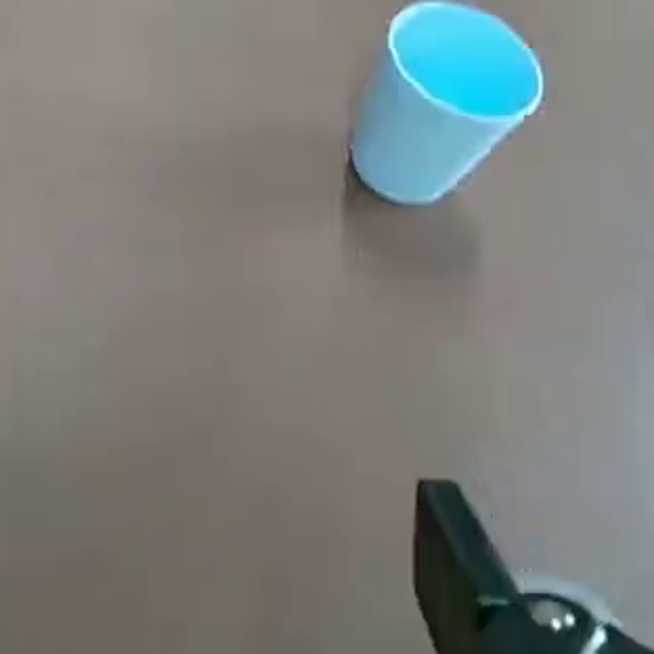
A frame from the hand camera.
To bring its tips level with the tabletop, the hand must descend 0.171 m.
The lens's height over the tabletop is 0.327 m.
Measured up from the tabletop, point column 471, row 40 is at 0.075 m.
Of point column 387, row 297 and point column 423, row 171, point column 387, row 297 is lower.
